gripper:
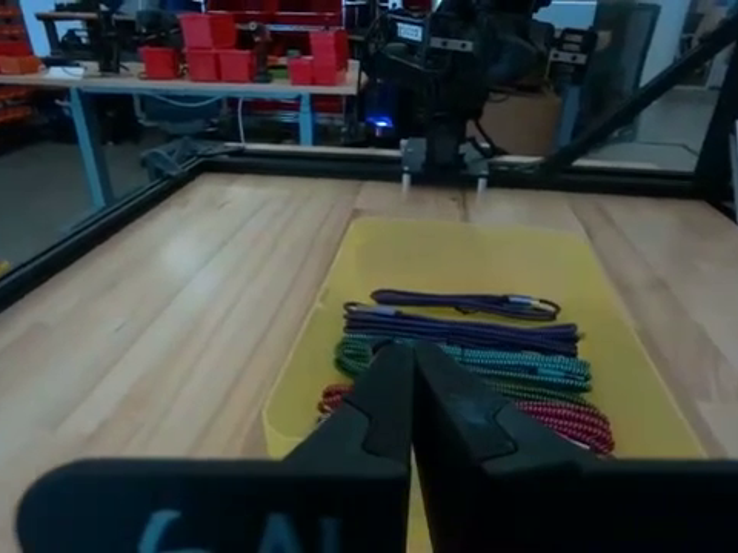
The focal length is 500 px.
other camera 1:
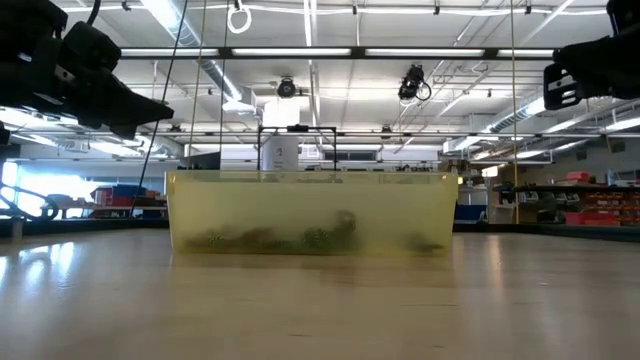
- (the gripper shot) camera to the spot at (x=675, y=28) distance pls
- 3.120 m
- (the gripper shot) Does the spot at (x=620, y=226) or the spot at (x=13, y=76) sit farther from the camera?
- the spot at (x=13, y=76)
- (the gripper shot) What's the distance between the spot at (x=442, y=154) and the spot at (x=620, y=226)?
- 0.258 m
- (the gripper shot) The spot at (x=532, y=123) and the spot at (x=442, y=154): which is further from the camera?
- the spot at (x=532, y=123)
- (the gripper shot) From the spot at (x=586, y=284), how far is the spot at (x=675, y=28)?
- 3.538 m
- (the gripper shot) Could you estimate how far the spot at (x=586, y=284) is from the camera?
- 0.470 m
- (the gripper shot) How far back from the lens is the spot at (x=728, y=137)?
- 0.654 m
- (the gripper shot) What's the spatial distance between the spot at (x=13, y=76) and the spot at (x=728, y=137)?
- 2.943 m
